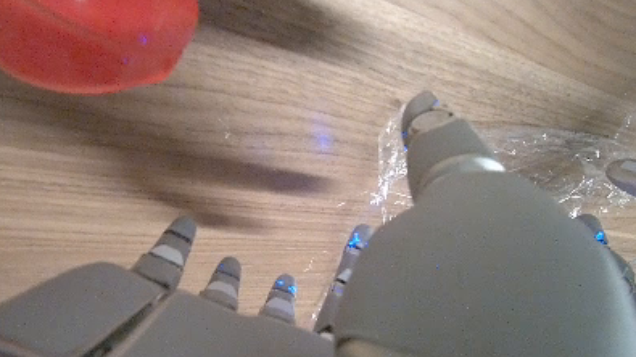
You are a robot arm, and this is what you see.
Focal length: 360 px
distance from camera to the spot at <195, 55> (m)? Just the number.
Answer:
0.16
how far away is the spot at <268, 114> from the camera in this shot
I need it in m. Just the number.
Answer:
0.18
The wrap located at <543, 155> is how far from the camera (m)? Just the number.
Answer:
0.26
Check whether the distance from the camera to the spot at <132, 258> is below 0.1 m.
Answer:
no
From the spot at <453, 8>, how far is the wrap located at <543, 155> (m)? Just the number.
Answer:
0.14
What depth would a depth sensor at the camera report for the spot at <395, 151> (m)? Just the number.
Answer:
0.22
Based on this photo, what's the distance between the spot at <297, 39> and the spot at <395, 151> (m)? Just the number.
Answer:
0.09
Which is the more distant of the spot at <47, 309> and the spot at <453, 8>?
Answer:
spot at <453, 8>
